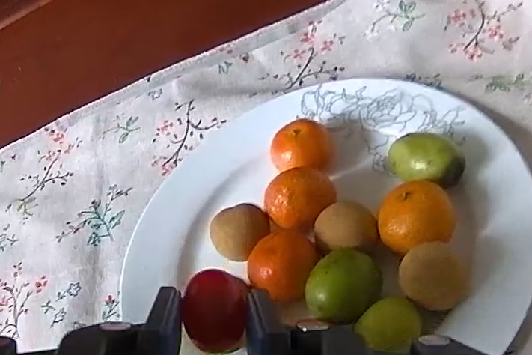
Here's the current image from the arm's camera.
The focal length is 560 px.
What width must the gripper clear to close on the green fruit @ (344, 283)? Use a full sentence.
The estimated width of the green fruit @ (344, 283) is 3.2 cm.
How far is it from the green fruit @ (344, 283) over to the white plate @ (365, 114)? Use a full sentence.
In the real scene, the green fruit @ (344, 283) and the white plate @ (365, 114) are separated by 11.3 cm, point to point.
